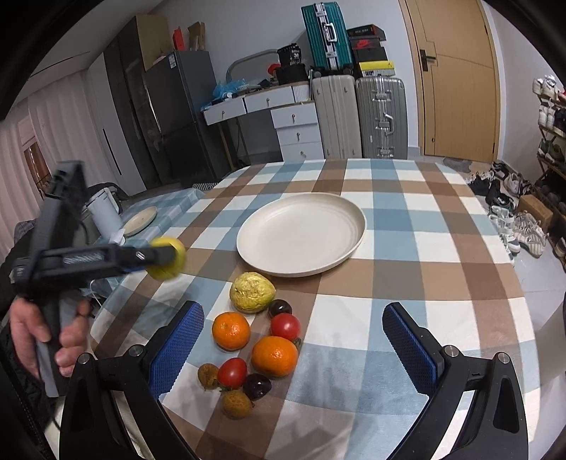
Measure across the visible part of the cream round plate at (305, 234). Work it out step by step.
Physical size ~ 20.1 cm
Edge pixels: (238, 251), (365, 219)
Apparent size = sqrt((365 - 238)**2 + (251 - 219)**2) = 131 px
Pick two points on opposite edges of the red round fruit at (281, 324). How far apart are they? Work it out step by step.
Physical size ~ 3.1 cm
Edge pixels: (271, 321), (300, 330)
Apparent size = sqrt((300 - 271)**2 + (330 - 321)**2) = 30 px
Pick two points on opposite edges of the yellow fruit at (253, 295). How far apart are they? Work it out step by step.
Physical size ~ 4.9 cm
Edge pixels: (235, 279), (266, 306)
Apparent size = sqrt((266 - 235)**2 + (306 - 279)**2) = 41 px
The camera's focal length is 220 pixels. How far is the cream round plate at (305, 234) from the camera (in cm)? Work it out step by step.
Depth = focal length * physical size / apparent size = 220 * 20.1 / 131 = 33.8 cm
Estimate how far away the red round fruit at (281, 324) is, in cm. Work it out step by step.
Depth = focal length * physical size / apparent size = 220 * 3.1 / 30 = 22.7 cm
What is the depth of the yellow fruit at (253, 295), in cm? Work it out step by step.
Depth = focal length * physical size / apparent size = 220 * 4.9 / 41 = 26.3 cm
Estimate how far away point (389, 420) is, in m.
0.13
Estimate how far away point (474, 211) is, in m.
0.31
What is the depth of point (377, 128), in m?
1.52
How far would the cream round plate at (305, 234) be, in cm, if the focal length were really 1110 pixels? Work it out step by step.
Depth = focal length * physical size / apparent size = 1110 * 20.1 / 131 = 170.3 cm
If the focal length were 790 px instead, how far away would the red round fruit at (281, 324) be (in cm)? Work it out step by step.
Depth = focal length * physical size / apparent size = 790 * 3.1 / 30 = 81.6 cm
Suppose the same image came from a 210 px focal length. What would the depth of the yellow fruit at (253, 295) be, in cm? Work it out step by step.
Depth = focal length * physical size / apparent size = 210 * 4.9 / 41 = 25.1 cm
